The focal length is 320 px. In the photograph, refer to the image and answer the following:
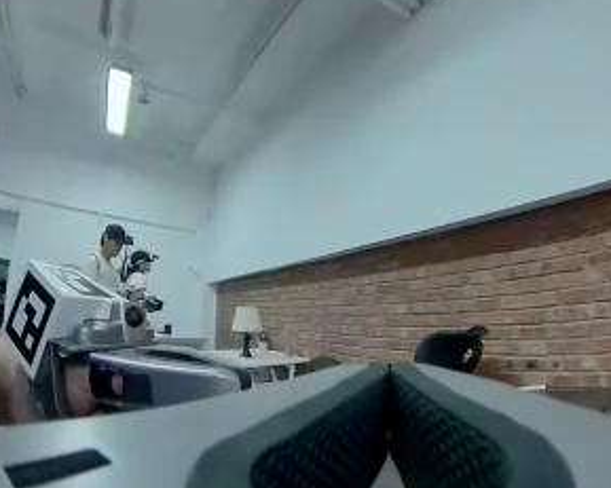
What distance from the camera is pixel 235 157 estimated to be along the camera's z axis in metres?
3.899

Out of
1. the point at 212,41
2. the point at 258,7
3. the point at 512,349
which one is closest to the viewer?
the point at 512,349

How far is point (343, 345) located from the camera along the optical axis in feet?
6.154

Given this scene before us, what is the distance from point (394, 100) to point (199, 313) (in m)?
3.723

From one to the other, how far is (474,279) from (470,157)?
1.670 feet

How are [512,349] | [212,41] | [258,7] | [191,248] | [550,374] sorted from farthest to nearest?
1. [191,248]
2. [212,41]
3. [258,7]
4. [512,349]
5. [550,374]

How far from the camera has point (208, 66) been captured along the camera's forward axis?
101.88 inches

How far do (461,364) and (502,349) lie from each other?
0.806 feet

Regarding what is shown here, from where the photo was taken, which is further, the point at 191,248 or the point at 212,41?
the point at 191,248

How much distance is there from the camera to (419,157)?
1.345 metres

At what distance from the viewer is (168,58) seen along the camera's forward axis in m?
2.305

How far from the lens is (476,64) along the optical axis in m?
1.100

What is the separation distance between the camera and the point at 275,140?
286.8cm

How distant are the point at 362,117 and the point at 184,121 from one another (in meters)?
2.498

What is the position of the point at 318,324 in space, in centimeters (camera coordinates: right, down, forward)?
(7.5, 53.7, 214.4)

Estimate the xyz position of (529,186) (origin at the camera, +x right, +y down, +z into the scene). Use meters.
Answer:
(0.747, -0.182, 0.888)

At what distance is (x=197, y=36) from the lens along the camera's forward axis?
2.080m

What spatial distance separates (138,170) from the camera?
4.191 meters

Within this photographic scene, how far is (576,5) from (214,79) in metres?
2.819

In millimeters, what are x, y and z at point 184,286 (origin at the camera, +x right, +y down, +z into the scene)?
(-1587, 564, 4270)

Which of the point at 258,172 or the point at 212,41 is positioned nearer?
the point at 212,41

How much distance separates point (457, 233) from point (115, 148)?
14.623 feet

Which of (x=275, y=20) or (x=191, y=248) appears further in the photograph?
(x=191, y=248)
